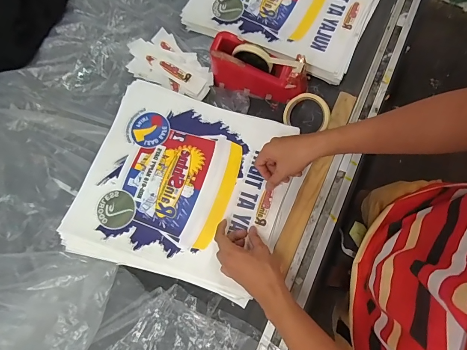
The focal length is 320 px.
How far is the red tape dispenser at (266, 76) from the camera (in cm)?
65.9
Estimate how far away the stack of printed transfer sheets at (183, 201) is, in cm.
60.7
